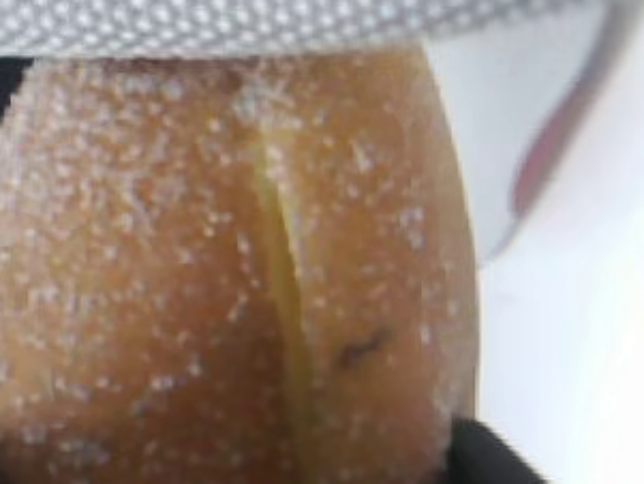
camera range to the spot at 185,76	10 cm
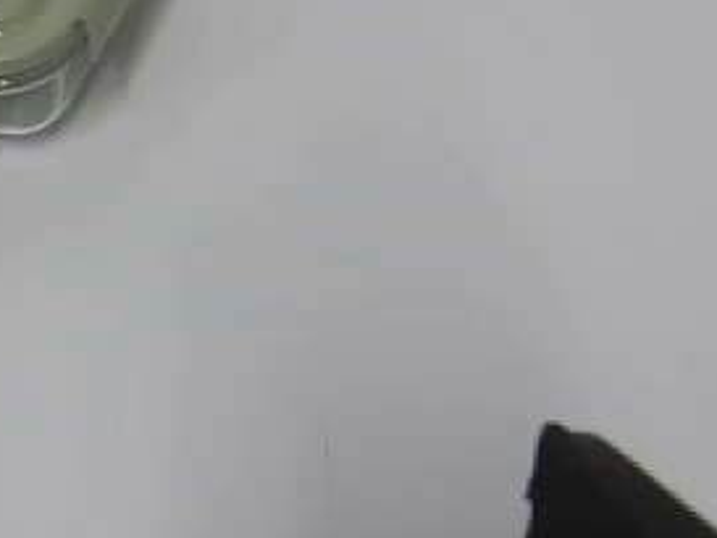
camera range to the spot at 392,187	42 cm
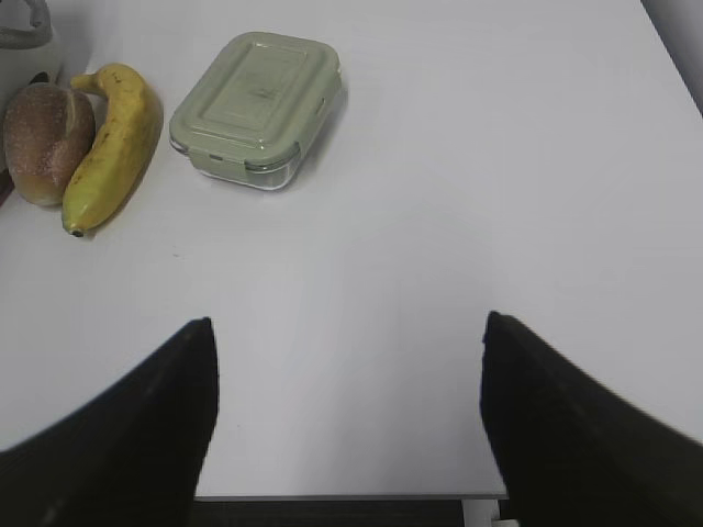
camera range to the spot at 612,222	40 cm
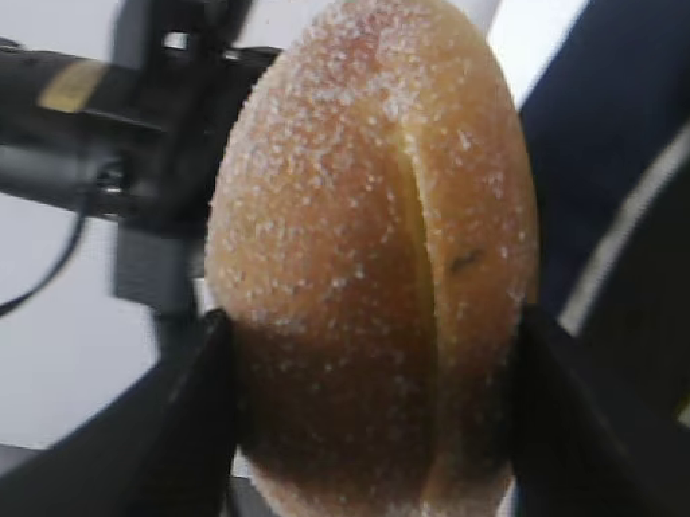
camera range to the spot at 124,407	9 cm
